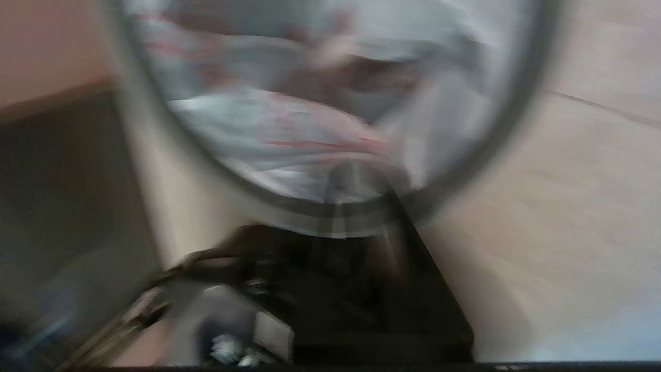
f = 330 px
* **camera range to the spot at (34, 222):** 68.2 centimeters
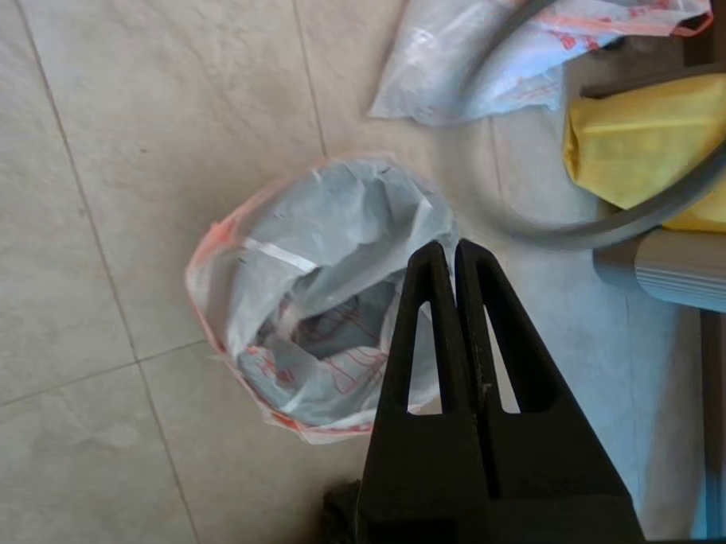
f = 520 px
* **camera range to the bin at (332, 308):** 61.3 centimeters
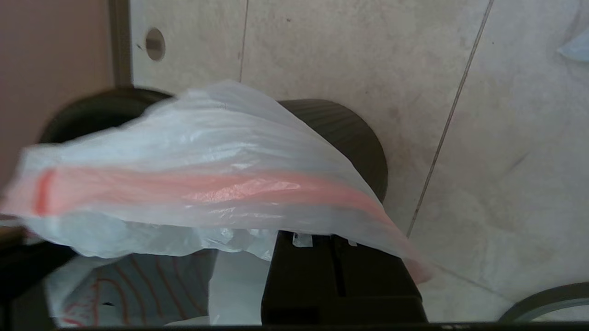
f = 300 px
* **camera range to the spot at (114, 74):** 60.2 centimeters
